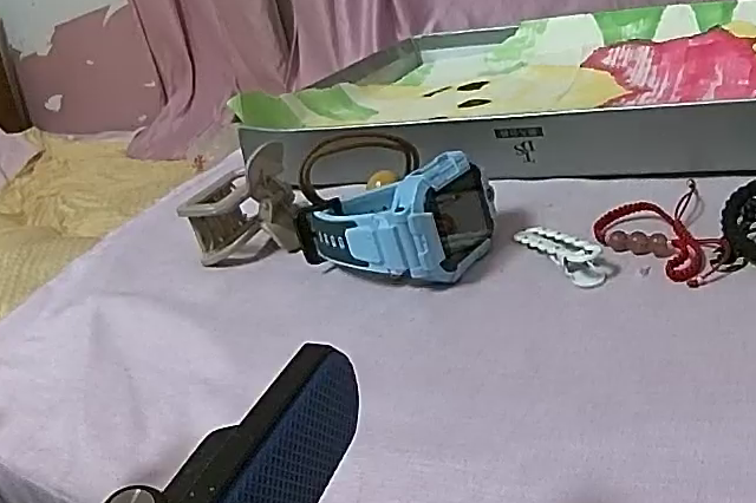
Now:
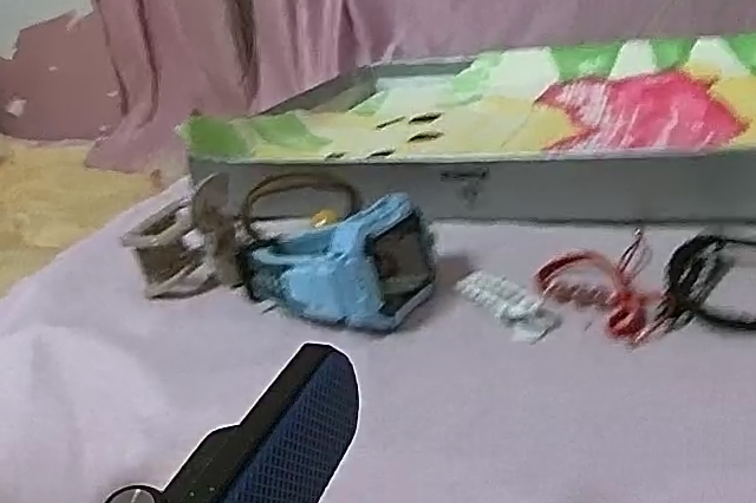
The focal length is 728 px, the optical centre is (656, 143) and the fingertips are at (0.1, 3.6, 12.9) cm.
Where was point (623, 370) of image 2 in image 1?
[678, 314]
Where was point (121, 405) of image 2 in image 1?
[180, 369]
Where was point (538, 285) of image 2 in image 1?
[595, 235]
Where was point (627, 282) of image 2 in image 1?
[683, 229]
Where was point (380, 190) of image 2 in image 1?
[437, 149]
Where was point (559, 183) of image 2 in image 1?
[612, 138]
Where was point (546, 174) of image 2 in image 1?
[601, 128]
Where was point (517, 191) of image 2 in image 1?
[571, 148]
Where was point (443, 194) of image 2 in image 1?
[499, 151]
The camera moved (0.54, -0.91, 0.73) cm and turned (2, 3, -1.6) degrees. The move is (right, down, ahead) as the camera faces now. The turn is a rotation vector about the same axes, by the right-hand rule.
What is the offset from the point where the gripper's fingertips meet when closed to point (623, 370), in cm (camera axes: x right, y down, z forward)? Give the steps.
Same point in image 1: (678, 314)
Lens distortion: too large to triangulate
Depth by eye: about 22.5 cm
Right of the camera: about -1.1 cm
Down from the camera: about 7.3 cm
From the fingertips = (right, down, depth) - fingertips = (-1.1, 7.3, 22.5) - (0.1, 3.6, 12.9) = (-1.2, 3.7, 9.6) cm
Would the fingertips close on that exact spot? no
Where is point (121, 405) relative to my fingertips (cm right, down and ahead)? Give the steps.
Same point in image 1: (180, 369)
Lens distortion: too large to triangulate
Depth by eye: about 19.0 cm
Right of the camera: about -18.6 cm
Down from the camera: about 9.1 cm
From the fingertips = (right, down, depth) - fingertips = (-18.6, 9.1, 19.0) - (0.1, 3.6, 12.9) = (-18.7, 5.5, 6.1) cm
Would the fingertips close on that exact spot? no
